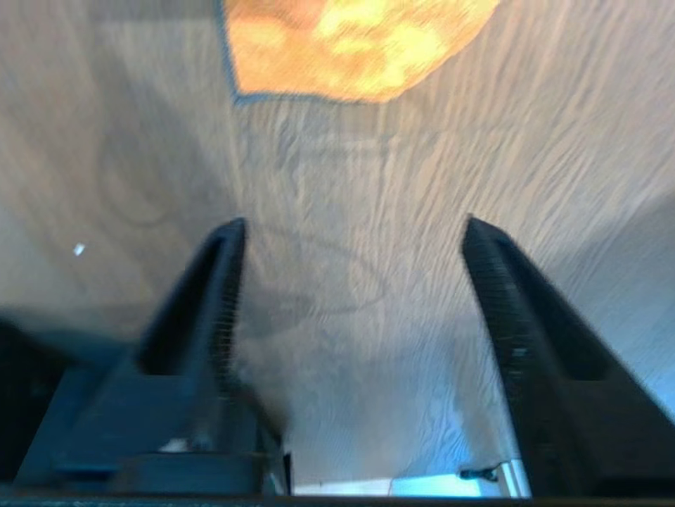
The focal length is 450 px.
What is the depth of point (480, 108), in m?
0.296
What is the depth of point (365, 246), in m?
0.399
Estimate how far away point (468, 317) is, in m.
0.510
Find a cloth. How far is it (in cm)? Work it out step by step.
Position in the image: (356, 48)
Endpoints: (229, 51), (460, 51)
Size in pixels = 460 - 229 = 231 px
Actual size: about 13.2 cm
Distance from the camera = focal length * actual size / size in pixels = 450 * 13.2 / 231 = 25.7 cm
